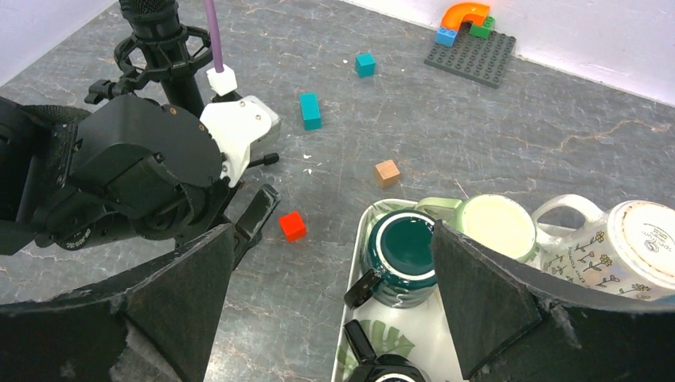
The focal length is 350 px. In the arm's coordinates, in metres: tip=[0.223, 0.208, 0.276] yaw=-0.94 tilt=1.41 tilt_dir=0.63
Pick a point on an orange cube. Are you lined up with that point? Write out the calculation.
Orange cube: pixel (294, 228)
Spot straight below the gripper: (333, 326)
Gap right in the picture ≈ -0.047 m
Gap up in the picture ≈ 0.106 m
Picture right, in the arm's axes = (cos(yaw), sin(yaw)) = (cos(-0.94), sin(-0.94)) = (0.590, -0.808)
Picture up, in the arm's axes = (-sin(yaw), cos(yaw)) = (0.808, 0.590)
Move = gap right × picture right + gap up × picture up = -0.047 × (0.590, -0.808) + 0.106 × (0.808, 0.590) = (0.058, 0.101) m
Goal = tip + move = (0.223, 0.208) + (0.058, 0.101) = (0.281, 0.309) m
Length of the move = √(0.058² + 0.101²) = 0.116 m
Lined up (within 0.02 m)? 0.116 ≥ 0.02, so no
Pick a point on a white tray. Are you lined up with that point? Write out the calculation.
White tray: pixel (406, 332)
Spot straight below the gripper: (333, 326)
Gap right in the picture ≈ 0.079 m
Gap up in the picture ≈ -0.007 m
Picture right, in the arm's axes = (cos(yaw), sin(yaw)) = (cos(-0.94), sin(-0.94)) = (0.590, -0.808)
Picture up, in the arm's axes = (-sin(yaw), cos(yaw)) = (0.808, 0.590)
Move = gap right × picture right + gap up × picture up = 0.079 × (0.590, -0.808) + (-0.007) × (0.808, 0.590) = (0.041, -0.068) m
Goal = tip + move = (0.223, 0.208) + (0.041, -0.068) = (0.264, 0.140) m
Length of the move = √(0.041² + (-0.068)²) = 0.079 m
Lined up (within 0.02 m)? 0.079 ≥ 0.02, so no
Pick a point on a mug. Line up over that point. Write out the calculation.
Mug: pixel (612, 258)
Spot straight below the gripper: (333, 326)
Gap right in the picture ≈ 0.252 m
Gap up in the picture ≈ 0.040 m
Picture right, in the arm's axes = (cos(yaw), sin(yaw)) = (cos(-0.94), sin(-0.94)) = (0.590, -0.808)
Picture up, in the arm's axes = (-sin(yaw), cos(yaw)) = (0.808, 0.590)
Move = gap right × picture right + gap up × picture up = 0.252 × (0.590, -0.808) + 0.040 × (0.808, 0.590) = (0.181, -0.180) m
Goal = tip + move = (0.223, 0.208) + (0.181, -0.180) = (0.404, 0.028) m
Length of the move = √(0.181² + (-0.180)²) = 0.255 m
Lined up already (within 0.02 m)? 0.255 ≥ 0.02, so no
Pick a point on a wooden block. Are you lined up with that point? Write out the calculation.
Wooden block: pixel (388, 174)
Spot straight below the gripper: (333, 326)
Gap right in the picture ≈ 0.070 m
Gap up in the picture ≈ 0.183 m
Picture right, in the arm's axes = (cos(yaw), sin(yaw)) = (cos(-0.94), sin(-0.94)) = (0.590, -0.808)
Picture up, in the arm's axes = (-sin(yaw), cos(yaw)) = (0.808, 0.590)
Move = gap right × picture right + gap up × picture up = 0.070 × (0.590, -0.808) + 0.183 × (0.808, 0.590) = (0.189, 0.051) m
Goal = tip + move = (0.223, 0.208) + (0.189, 0.051) = (0.412, 0.259) m
Length of the move = √(0.189² + 0.051²) = 0.196 m
Lined up (within 0.02 m)? 0.196 ≥ 0.02, so no
